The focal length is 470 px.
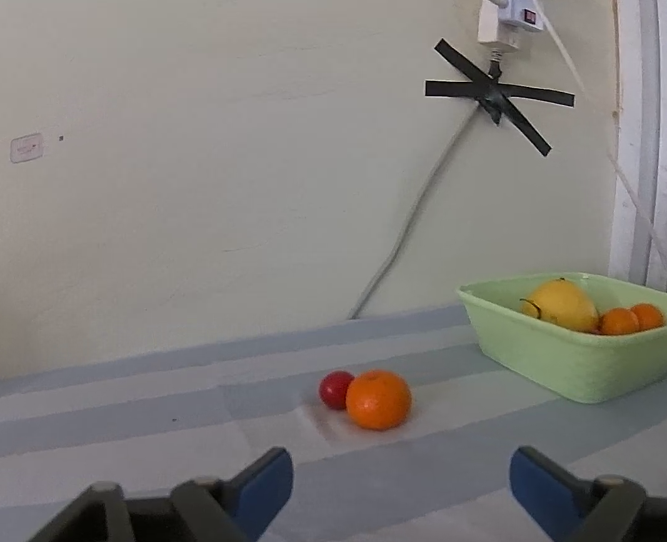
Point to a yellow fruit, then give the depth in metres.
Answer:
[563,306], 0.321 metres

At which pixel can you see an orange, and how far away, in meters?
[379,400], 0.252 meters

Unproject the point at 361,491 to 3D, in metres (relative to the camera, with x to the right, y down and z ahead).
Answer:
(0.011, 0.104, 0.204)

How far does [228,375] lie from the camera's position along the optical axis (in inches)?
14.00

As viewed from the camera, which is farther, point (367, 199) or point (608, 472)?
point (367, 199)

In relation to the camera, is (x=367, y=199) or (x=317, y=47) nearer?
(x=317, y=47)

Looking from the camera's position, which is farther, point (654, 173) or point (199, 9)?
point (654, 173)

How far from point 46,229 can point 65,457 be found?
0.234 m

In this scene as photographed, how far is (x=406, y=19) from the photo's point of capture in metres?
0.456

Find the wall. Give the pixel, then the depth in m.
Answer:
(147,169), 0.408 m

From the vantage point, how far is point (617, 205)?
60.6 centimetres

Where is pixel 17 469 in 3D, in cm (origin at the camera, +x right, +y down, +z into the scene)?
(-20.6, 11.0, 22.5)

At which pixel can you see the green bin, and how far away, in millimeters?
[585,369], 252 millimeters

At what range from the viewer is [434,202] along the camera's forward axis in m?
0.512

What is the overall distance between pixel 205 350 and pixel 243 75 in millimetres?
264

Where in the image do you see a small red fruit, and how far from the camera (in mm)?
[336,389], 280 mm

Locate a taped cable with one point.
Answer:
(411, 216)

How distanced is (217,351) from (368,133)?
0.863 ft

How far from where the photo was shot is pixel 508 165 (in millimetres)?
536

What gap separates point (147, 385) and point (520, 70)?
0.535 m

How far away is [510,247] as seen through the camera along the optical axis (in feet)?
1.841

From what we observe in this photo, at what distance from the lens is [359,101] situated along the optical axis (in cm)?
46.1

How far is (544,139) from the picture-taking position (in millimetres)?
546
